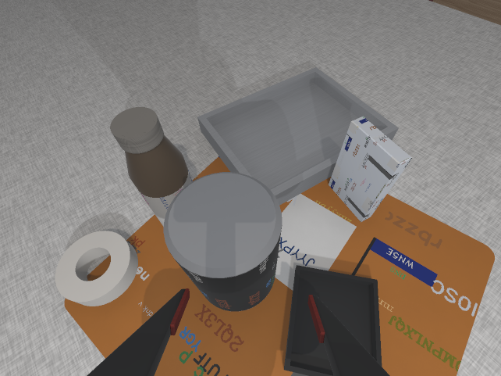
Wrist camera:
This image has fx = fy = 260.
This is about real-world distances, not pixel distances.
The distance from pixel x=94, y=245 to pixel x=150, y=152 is 13.6 centimetres.
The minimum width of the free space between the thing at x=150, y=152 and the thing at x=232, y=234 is 1.9 centimetres.
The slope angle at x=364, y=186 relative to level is 90°.
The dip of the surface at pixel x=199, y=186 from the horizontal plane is 0°.
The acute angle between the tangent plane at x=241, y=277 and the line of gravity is 1°.
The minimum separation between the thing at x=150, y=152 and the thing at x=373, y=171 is 14.4 centimetres.
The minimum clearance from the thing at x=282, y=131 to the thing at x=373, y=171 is 0.8 centimetres.
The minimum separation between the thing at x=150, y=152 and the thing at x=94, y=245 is 3.6 centimetres.
